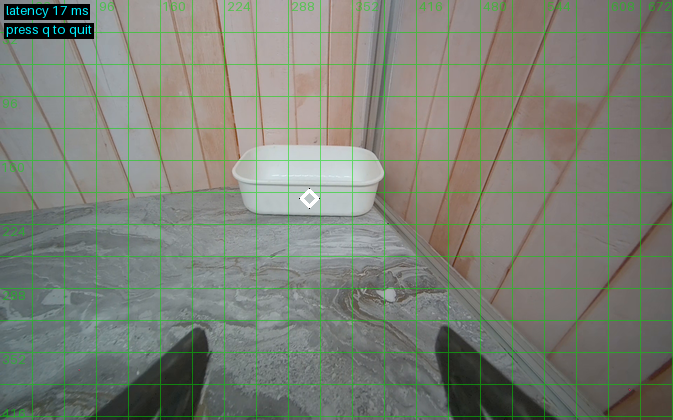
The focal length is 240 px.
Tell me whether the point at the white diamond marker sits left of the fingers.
yes
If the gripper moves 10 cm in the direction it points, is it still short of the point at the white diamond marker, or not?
yes
